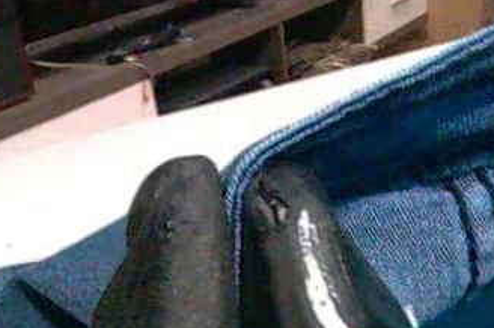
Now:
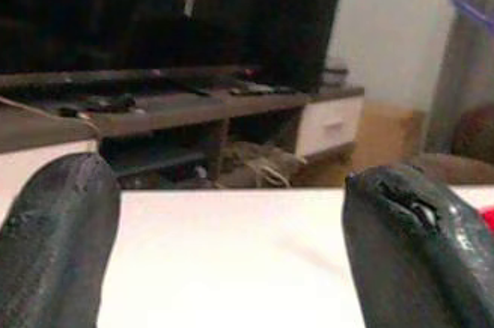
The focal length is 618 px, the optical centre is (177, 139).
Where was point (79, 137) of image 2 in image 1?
[131, 81]
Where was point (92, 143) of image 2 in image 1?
[146, 84]
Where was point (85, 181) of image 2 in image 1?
on the gripper
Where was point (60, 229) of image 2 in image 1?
on the gripper
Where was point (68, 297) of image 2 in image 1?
on the gripper
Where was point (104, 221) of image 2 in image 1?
on the gripper
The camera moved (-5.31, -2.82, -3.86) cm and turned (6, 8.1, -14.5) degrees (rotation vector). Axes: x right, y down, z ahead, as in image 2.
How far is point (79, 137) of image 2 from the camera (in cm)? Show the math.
In image 1: (131, 81)
Lens distortion: small
Without the rotation = (131, 81) rotated by (-6, -8.1, 14.5) degrees = (51, 124)
Disparity in x = 51 - 79 = -28 px
Pixels from centre = 51 - 177 = -126 px
Depth = (focal length * move right - pixels from centre * move ahead) / disparity = (618 * (-5.31) - (-126) * (-3.86)) / (-28) = (-3281.58 - 486.36) / (-28) = -3767.94 / (-28) = 134.6 cm
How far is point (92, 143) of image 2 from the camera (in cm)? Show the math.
In image 1: (146, 84)
Lens distortion: small
Without the rotation = (146, 84) rotated by (-6, -8.1, 14.5) degrees = (65, 131)
Disparity in x = 65 - 92 = -27 px
Pixels from centre = 65 - 177 = -112 px
Depth = (focal length * move right - pixels from centre * move ahead) / disparity = (618 * (-5.31) - (-112) * (-3.86)) / (-27) = (-3281.58 - 432.32) / (-27) = -3713.9 / (-27) = 137.6 cm
